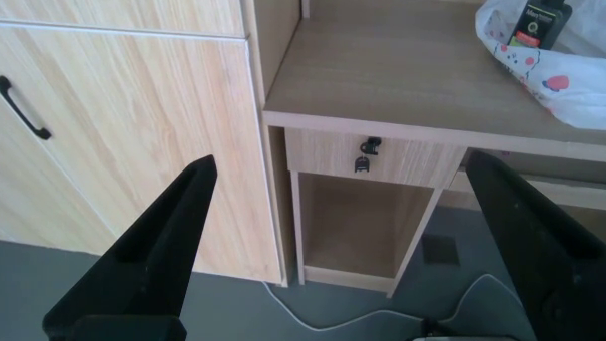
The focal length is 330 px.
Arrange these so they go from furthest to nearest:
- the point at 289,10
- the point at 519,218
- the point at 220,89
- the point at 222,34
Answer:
the point at 289,10 > the point at 220,89 > the point at 222,34 > the point at 519,218

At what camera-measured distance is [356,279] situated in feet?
3.157

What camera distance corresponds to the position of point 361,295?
3.291ft

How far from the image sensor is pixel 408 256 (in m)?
0.791

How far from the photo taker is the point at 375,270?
93.6cm

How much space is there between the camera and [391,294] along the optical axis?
960 millimetres

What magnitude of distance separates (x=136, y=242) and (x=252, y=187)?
1.812 feet

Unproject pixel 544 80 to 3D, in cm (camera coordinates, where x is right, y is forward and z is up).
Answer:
(35.1, 46.0, 13.0)

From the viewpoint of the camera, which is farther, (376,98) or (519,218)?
(376,98)

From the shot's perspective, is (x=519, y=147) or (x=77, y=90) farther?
(x=77, y=90)

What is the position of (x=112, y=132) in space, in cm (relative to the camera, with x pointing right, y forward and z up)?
(-34.0, 58.7, 6.7)

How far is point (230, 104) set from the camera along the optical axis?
1.635 ft

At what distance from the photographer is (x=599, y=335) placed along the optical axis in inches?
2.61

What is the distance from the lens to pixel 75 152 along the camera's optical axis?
64.8 centimetres

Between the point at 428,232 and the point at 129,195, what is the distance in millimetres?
920

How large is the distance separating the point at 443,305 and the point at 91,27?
1.077m

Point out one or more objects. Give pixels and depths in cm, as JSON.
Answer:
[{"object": "keyed drawer", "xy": [375, 160], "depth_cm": 54.9}]

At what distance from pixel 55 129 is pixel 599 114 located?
2.932 feet
